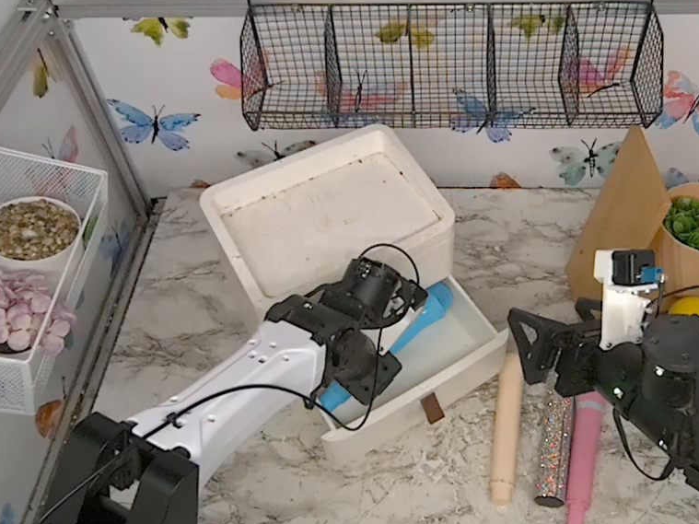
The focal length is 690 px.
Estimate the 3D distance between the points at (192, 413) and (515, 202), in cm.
83.7
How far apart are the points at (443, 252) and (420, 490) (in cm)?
31.2
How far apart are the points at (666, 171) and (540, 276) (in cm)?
32.0
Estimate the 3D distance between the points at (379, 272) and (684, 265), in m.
0.446
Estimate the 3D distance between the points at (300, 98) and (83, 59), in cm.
33.2
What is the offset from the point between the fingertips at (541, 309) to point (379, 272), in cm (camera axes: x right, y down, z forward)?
-16.8, -4.0, -1.2
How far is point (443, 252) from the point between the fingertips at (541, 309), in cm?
19.1
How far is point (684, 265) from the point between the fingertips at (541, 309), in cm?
30.5
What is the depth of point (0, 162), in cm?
76.8
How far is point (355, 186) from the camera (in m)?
0.923
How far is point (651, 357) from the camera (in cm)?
53.4
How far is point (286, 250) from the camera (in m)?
0.854
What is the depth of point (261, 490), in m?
0.909
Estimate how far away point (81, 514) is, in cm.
46.0
